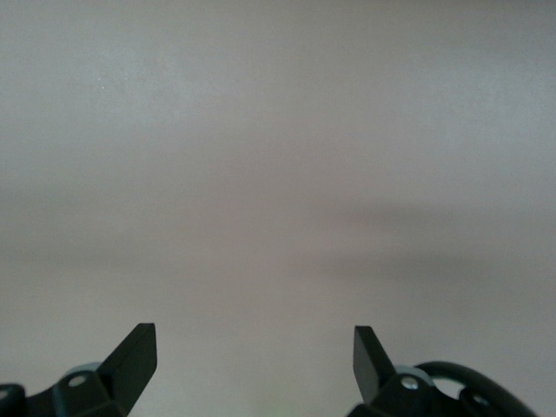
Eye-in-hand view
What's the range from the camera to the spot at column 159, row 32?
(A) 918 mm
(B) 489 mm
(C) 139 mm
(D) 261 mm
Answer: B
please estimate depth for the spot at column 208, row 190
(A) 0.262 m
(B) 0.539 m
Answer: B
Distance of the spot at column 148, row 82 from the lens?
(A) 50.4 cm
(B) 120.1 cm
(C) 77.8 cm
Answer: A
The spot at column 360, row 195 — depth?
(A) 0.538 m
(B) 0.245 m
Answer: A
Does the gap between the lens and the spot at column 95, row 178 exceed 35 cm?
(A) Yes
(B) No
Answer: A
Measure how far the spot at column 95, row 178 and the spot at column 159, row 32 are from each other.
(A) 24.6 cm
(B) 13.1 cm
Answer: A
